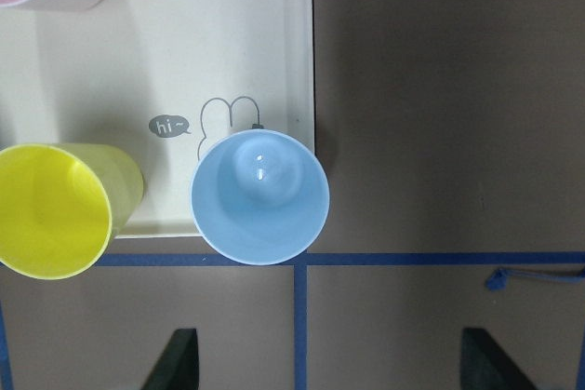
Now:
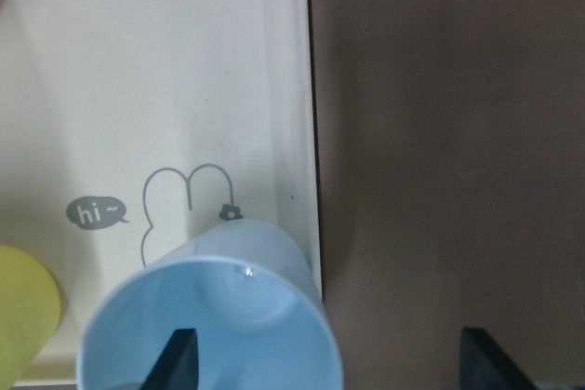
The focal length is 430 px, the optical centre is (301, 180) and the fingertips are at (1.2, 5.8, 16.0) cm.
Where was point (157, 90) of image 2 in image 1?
[213, 46]
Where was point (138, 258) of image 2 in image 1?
[195, 157]
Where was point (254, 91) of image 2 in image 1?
[275, 49]
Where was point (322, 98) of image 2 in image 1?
[319, 56]
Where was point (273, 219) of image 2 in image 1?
[285, 134]
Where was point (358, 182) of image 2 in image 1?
[341, 113]
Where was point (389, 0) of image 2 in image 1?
out of view
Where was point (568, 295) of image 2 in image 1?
[472, 191]
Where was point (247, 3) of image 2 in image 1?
out of view
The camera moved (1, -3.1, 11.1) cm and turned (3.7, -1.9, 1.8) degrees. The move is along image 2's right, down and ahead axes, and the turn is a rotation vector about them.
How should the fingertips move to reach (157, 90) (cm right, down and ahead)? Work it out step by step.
In image 1: (213, 46)
Lens distortion: small
With the camera's turn undone = (213, 46) rotated by (-3.7, 1.9, -1.8) degrees = (226, 79)
Parallax in x = 226 − 157 = 69 px
Pixels from centre = 226 − 301 = -75 px
Depth = (focal length × move right − pixels from centre × move ahead) ÷ parallax = (430 × 1 − (-75) × 11.1) ÷ 69 = (430 − (-832.5)) ÷ 69 = 1262.5 ÷ 69 = 18.3 cm
Right of the camera = (x − centre x) × depth ÷ focal length = (157 − 301) × 18.3 ÷ 430 = -6.1 cm
Down from the camera = (y − centre y) × depth ÷ focal length = (90 − 180) × 18.3 ÷ 430 = -3.8 cm
Offset = (right, down, depth) − fingertips = (-6.1, -3.8, 18.3) − (1.2, 5.8, 16.0) = (-7.3, -9.6, 2.3) cm
Would closing now pinch that exact spot? no
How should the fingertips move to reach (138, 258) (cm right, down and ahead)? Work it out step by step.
In image 1: (195, 157)
Lens distortion: small
With the camera's turn undone = (195, 157) rotated by (-3.7, 1.9, -1.8) degrees = (210, 188)
Parallax in x = 210 − 138 = 72 px
Pixels from centre = 210 − 301 = -91 px
Depth = (focal length × move right − pixels from centre × move ahead) ÷ parallax = (430 × 1 − (-91) × 11.1) ÷ 72 = (430 − (-1010.1)) ÷ 72 = 1440.1 ÷ 72 = 20.0 cm
Right of the camera = (x − centre x) × depth ÷ focal length = (138 − 301) × 20.0 ÷ 430 = -7.6 cm
Down from the camera = (y − centre y) × depth ÷ focal length = (258 − 180) × 20.0 ÷ 430 = 3.6 cm
Offset = (right, down, depth) − fingertips = (-7.6, 3.6, 20.0) − (1.2, 5.8, 16.0) = (-8.8, -2.2, 4.0) cm
Would closing now pinch that exact spot? no
